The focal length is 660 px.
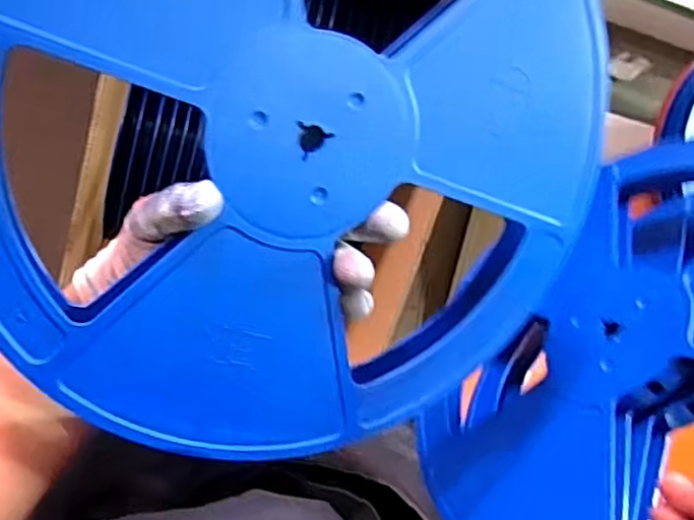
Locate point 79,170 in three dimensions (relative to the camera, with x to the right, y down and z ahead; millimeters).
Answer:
(-267, -91, 636)

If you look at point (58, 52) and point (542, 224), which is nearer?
point (58, 52)

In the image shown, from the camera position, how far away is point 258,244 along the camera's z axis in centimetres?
31.6

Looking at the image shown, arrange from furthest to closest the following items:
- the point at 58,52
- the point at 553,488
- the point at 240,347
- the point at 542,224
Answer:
the point at 553,488 → the point at 542,224 → the point at 240,347 → the point at 58,52

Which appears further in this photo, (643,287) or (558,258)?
(643,287)

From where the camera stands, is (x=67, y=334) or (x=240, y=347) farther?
(x=240, y=347)

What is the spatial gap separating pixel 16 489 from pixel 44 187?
37.4 cm

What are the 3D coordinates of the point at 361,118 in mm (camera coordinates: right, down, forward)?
(6, -69, 313)

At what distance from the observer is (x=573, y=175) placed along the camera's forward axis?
0.368 metres

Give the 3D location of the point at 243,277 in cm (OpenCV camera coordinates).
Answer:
(-5.1, 0.7, 32.0)

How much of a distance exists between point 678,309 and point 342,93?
25.9 centimetres

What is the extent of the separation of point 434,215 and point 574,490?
0.357m

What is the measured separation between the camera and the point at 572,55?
344 mm

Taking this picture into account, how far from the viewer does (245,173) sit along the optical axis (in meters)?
0.301

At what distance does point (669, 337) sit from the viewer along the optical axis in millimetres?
421

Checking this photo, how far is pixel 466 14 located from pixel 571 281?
0.255 m

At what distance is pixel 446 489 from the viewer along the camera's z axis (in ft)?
1.566

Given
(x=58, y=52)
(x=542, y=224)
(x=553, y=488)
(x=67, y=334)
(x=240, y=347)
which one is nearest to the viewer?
(x=58, y=52)

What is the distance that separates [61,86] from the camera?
594 mm

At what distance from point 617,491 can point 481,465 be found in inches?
3.71

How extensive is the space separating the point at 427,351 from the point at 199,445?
0.422 ft

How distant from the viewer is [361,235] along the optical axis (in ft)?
1.110

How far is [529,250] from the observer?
37.3 cm
